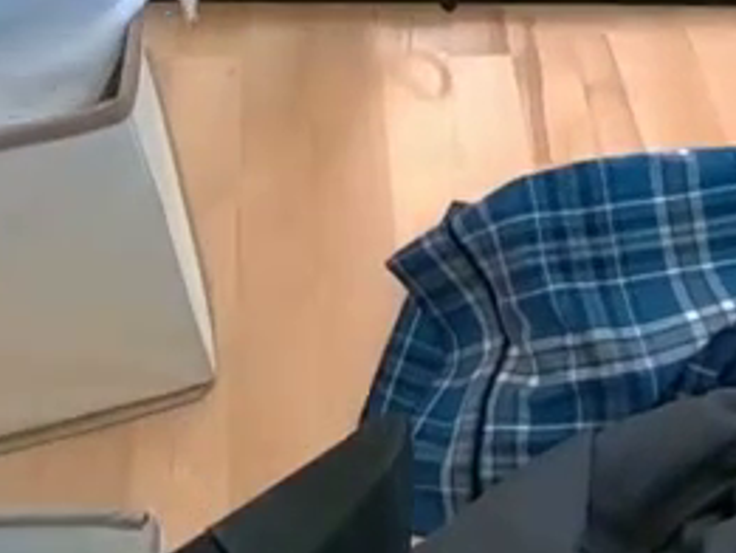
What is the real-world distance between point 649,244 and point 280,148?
0.297 m

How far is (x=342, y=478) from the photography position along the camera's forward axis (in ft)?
0.286

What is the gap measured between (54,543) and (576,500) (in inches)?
7.10

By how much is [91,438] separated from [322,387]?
4.79 inches

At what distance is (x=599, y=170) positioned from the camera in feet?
1.372

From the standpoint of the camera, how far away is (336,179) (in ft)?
2.019

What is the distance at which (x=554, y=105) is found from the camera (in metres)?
0.657

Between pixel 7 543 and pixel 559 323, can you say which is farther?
pixel 559 323

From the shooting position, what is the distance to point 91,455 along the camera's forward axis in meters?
0.499

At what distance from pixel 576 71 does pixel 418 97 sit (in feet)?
0.406

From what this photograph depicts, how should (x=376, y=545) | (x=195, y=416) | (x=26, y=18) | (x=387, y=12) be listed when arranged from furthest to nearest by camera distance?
1. (x=387, y=12)
2. (x=195, y=416)
3. (x=26, y=18)
4. (x=376, y=545)

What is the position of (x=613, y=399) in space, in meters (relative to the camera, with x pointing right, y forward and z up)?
(0.109, 0.389, -0.054)

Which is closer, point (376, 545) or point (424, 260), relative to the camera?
point (376, 545)

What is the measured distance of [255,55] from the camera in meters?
0.689

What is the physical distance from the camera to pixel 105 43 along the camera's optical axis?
37.2 centimetres

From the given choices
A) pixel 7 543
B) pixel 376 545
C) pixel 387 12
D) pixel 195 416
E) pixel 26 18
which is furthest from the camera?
pixel 387 12

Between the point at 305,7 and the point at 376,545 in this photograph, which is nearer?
the point at 376,545

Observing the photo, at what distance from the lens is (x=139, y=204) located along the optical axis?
15.23 inches

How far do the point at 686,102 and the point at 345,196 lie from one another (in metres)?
0.268

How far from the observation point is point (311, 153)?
2.065 feet

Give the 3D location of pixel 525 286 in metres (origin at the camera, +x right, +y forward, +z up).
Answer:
(0.074, 0.416, -0.005)

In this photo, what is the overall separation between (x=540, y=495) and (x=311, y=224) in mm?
294

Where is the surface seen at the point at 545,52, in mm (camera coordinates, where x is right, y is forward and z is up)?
(137, 691, 172)
